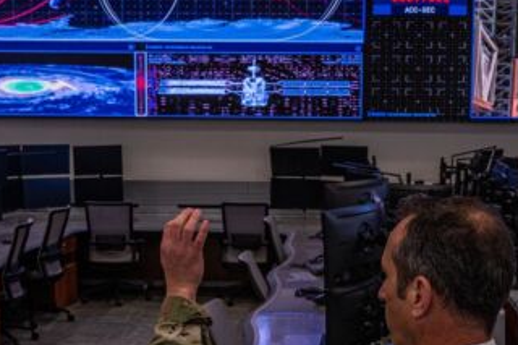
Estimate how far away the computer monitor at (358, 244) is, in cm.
326.2
